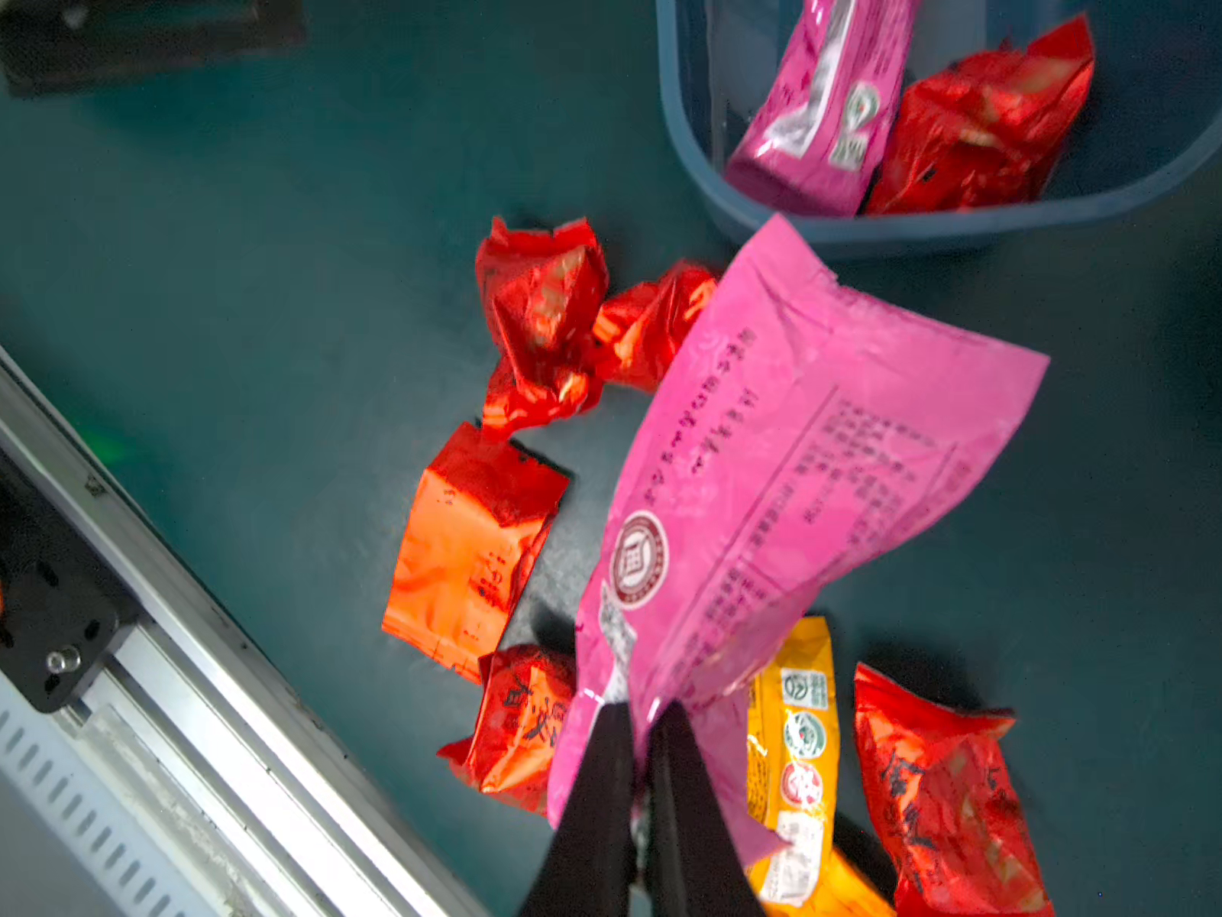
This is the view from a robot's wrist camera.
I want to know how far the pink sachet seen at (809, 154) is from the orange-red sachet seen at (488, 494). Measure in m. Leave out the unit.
0.170
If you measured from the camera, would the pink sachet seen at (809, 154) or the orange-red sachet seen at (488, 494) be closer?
pink sachet
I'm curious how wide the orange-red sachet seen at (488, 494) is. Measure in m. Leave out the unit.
0.056
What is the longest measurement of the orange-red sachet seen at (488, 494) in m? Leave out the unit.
0.098
